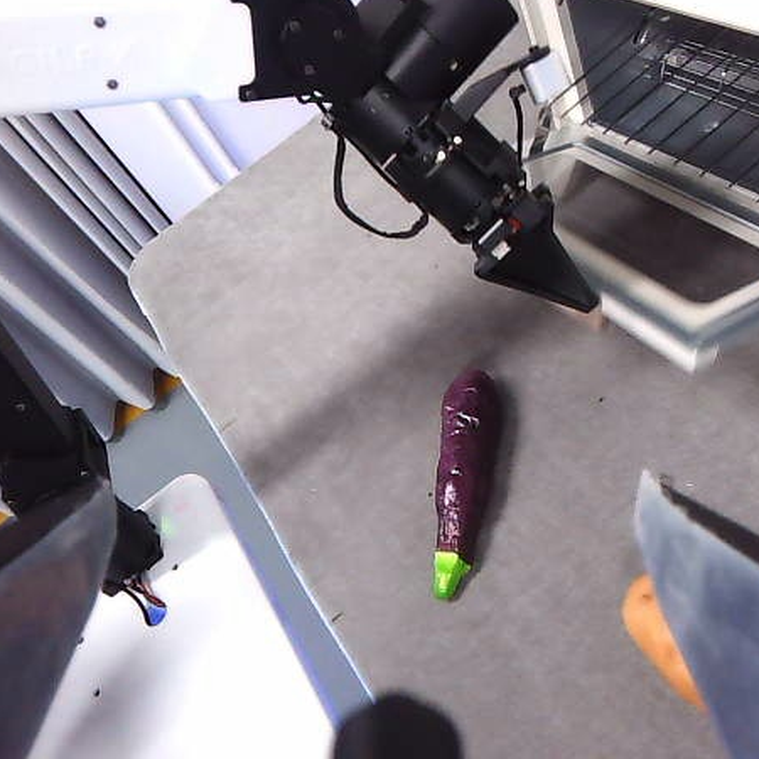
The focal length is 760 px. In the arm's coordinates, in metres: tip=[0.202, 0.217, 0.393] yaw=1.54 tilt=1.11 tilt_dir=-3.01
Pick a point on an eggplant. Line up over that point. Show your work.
Eggplant: at (461, 478)
Going straight down, the gripper lands: below the picture
Offset right in the picture ≈ -0.057 m
Offset up in the picture ≈ 0.220 m
Picture right, in the arm's axes = (cos(yaw), sin(yaw)) = (cos(1.54), sin(1.54)) = (0.031, 1.000)
Picture up, in the arm's axes = (-sin(yaw), cos(yaw)) = (-1.000, 0.031)
Move = offset right × picture right + offset up × picture up = -0.057 × (0.031, 1.000) + 0.220 × (-1.000, 0.031) = (-0.222, -0.050) m
Goal = tip + move = (0.202, 0.217) + (-0.222, -0.050) = (-0.020, 0.167) m
Distance to move = √((-0.222)² + (-0.050)²) = 0.228 m
Already lined up (within 0.02 m)? 0.228 ≥ 0.02, so no
